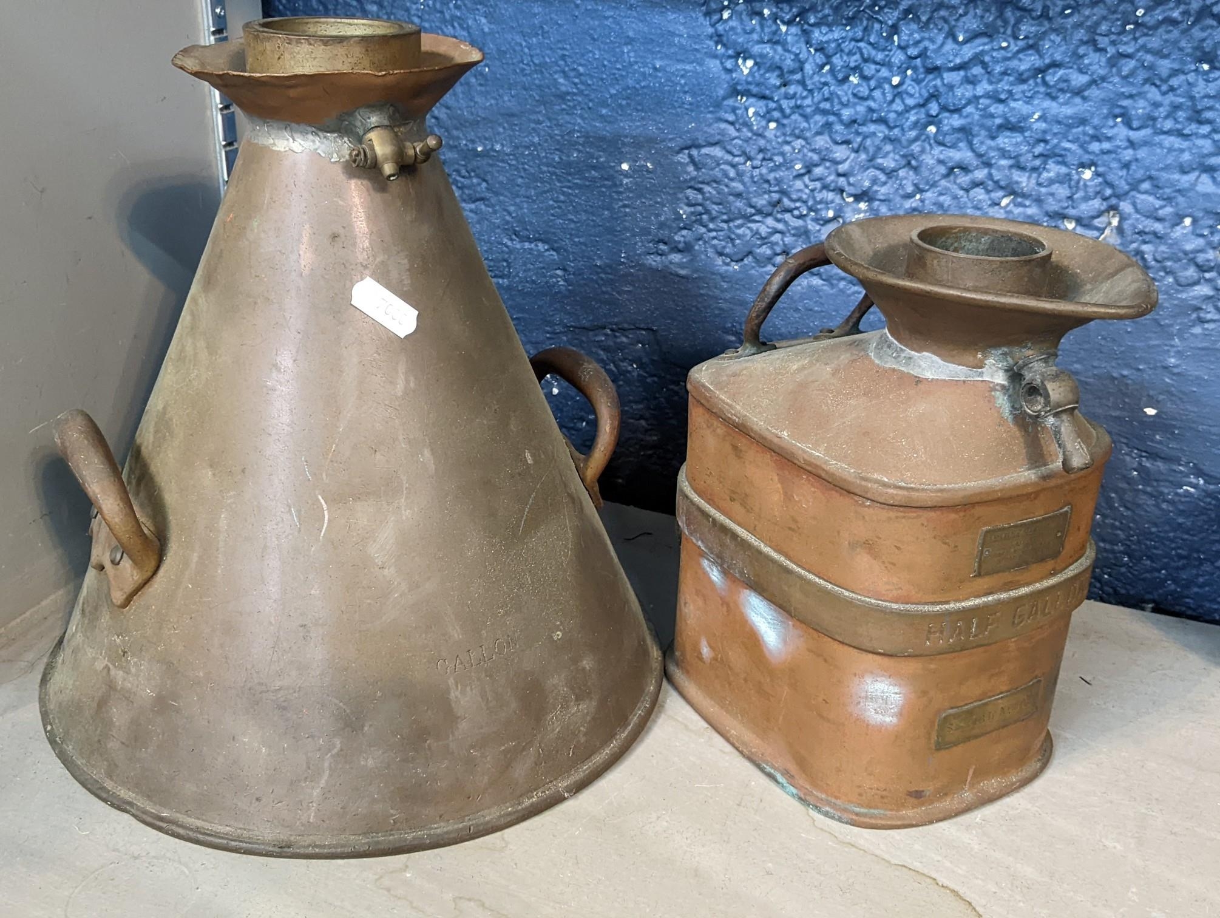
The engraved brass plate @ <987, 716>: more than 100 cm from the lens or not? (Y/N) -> N.
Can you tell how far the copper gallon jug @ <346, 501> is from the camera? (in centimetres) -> ~64.1 cm.
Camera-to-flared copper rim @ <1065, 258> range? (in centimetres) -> ~67.3 cm.
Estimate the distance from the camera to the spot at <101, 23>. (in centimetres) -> ~75.4 cm.
